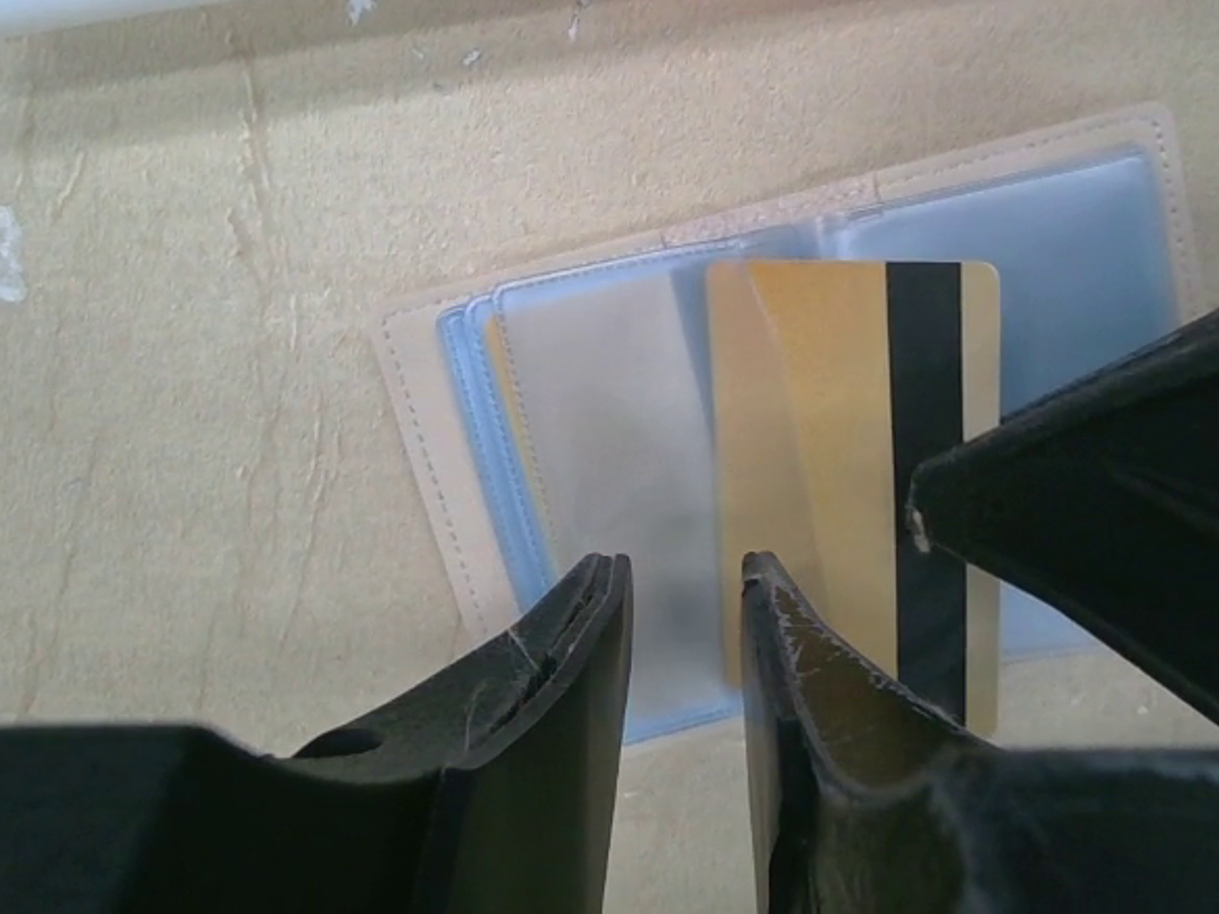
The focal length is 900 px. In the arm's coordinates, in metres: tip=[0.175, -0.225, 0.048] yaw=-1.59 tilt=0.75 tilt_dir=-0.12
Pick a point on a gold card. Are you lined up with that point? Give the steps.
Gold card: at (813, 394)
Going straight down, the gripper lands at: (675, 529)
Gap right in the image ≈ 0.027 m
Gap up in the image ≈ 0.028 m
Image right, in the arm's axes = (cos(yaw), sin(yaw)) = (cos(-1.59), sin(-1.59)) = (-0.019, -1.000)
Image up, in the arm's axes = (-sin(yaw), cos(yaw)) = (1.000, -0.019)
Move = gap right × image right + gap up × image up = 0.027 × (-0.019, -1.000) + 0.028 × (1.000, -0.019) = (0.027, -0.028) m
Goal = tip + move = (0.175, -0.225) + (0.027, -0.028) = (0.202, -0.253) m
Distance to move = √(0.027² + (-0.028)²) = 0.039 m
Lined up (within 0.02 m)? 0.039 ≥ 0.02, so no
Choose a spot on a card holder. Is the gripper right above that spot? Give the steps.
Card holder: at (440, 417)
Going straight down, the gripper lands at: (675, 529)
Gap right in the image ≈ -0.046 m
Gap up in the image ≈ 0.023 m
Image right, in the arm's axes = (cos(yaw), sin(yaw)) = (cos(-1.59), sin(-1.59)) = (-0.019, -1.000)
Image up, in the arm's axes = (-sin(yaw), cos(yaw)) = (1.000, -0.019)
Move = gap right × image right + gap up × image up = -0.046 × (-0.019, -1.000) + 0.023 × (1.000, -0.019) = (0.024, 0.046) m
Goal = tip + move = (0.175, -0.225) + (0.024, 0.046) = (0.199, -0.179) m
Distance to move = √(0.024² + 0.046²) = 0.052 m
Lined up (within 0.02 m)? 0.052 ≥ 0.02, so no
